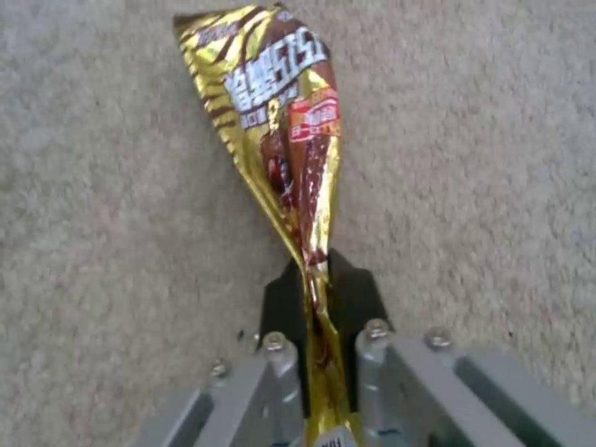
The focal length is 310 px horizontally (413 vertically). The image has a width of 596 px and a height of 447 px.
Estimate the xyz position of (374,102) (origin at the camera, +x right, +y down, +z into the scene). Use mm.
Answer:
(42, -48, 168)

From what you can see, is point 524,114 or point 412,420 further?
point 524,114

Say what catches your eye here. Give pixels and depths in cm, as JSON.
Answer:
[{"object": "wrapper", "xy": [279, 124], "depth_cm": 13.5}]

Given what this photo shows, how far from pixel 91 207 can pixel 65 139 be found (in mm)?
32

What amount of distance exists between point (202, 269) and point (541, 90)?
0.207 metres

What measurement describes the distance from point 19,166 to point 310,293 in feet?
0.477

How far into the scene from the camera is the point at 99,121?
15.3 cm

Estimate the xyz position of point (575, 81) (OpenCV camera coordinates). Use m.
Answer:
(0.168, -0.063, 0.184)

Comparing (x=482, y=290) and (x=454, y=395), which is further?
(x=482, y=290)

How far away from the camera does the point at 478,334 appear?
5.48 inches

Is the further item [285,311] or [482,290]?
[482,290]

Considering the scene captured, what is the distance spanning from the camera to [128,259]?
0.136 metres

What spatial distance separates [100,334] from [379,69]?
0.561 ft

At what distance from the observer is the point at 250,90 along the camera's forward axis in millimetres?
138

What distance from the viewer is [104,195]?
143 mm

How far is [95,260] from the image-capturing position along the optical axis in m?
0.135

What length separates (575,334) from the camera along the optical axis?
0.143m

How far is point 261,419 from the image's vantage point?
8.0cm
